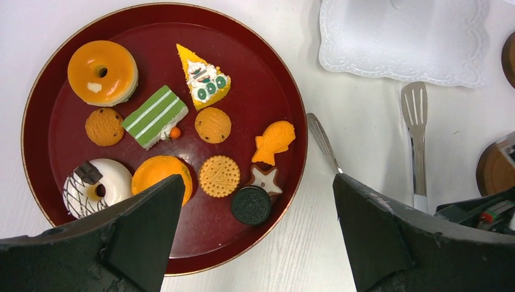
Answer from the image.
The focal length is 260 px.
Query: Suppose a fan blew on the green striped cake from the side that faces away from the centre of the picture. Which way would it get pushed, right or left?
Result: right
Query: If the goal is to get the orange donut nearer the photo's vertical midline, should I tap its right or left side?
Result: left
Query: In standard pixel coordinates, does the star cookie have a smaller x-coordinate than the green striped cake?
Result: no
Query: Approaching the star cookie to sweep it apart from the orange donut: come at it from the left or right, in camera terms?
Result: left
